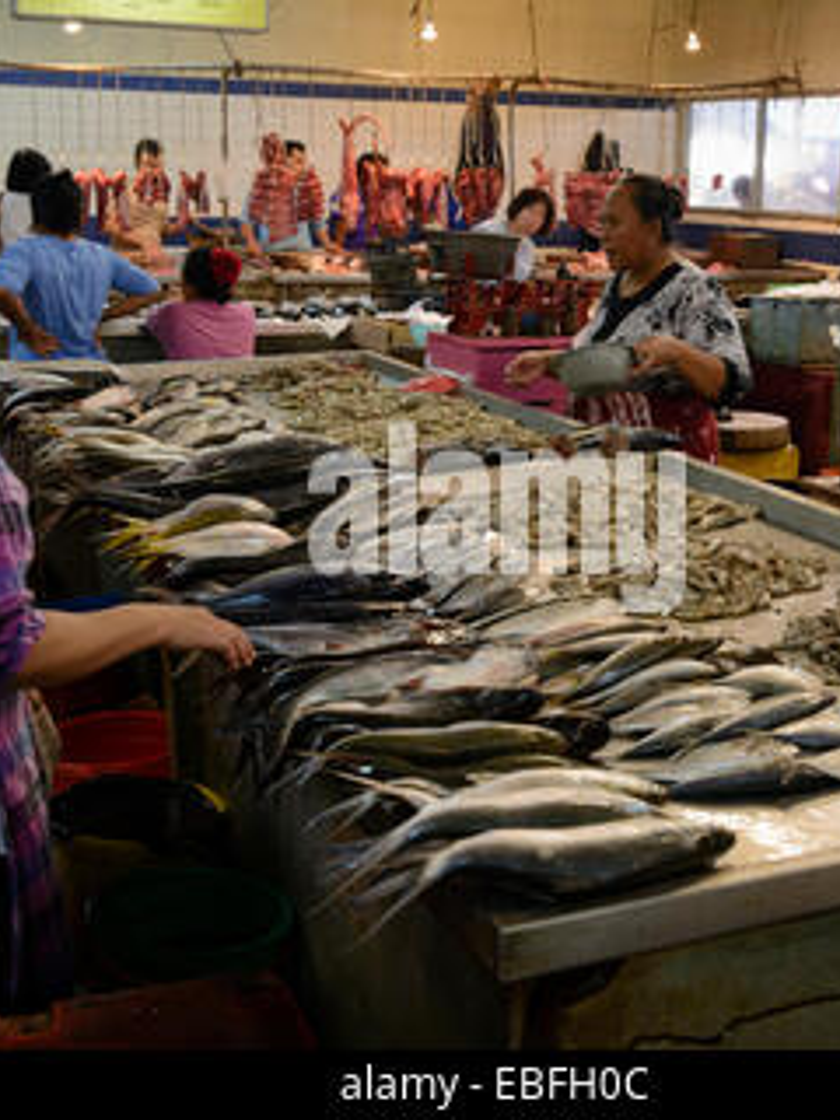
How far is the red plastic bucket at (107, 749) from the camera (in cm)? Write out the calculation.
Edges: (54, 765), (174, 750)
Real size ≈ 36.9 cm
Apparent size = sqrt((174 - 54)^2 + (765 - 750)^2) = 121 px
Focal length ≈ 1370 px
Depth = focal length * real size / apparent size = 1370 * 36.9 / 121 = 417.8 cm
